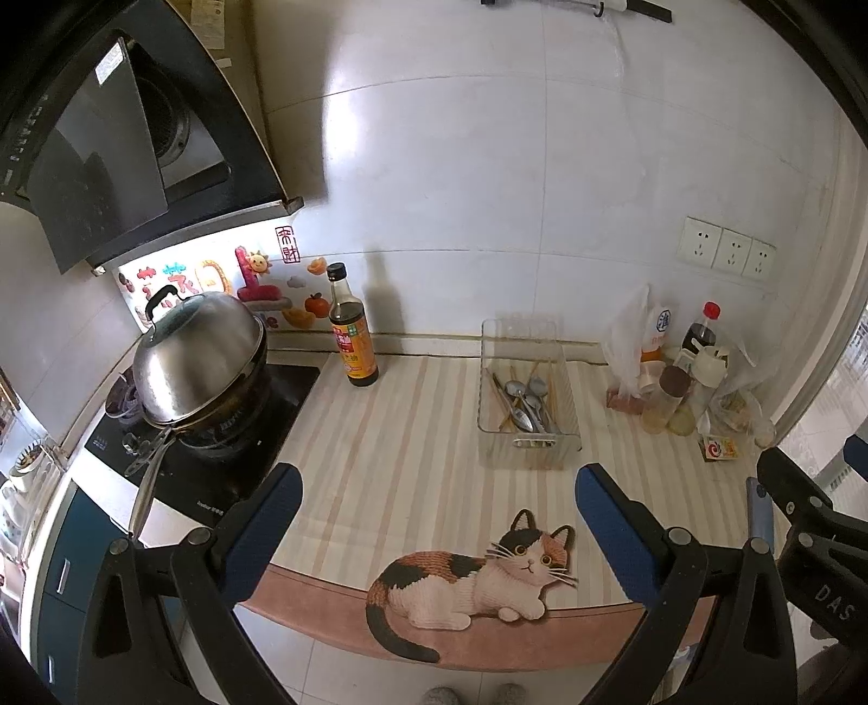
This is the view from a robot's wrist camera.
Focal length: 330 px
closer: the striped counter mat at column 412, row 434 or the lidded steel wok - The lidded steel wok.
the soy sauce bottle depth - 55 centimetres.
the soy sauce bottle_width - 6 centimetres.
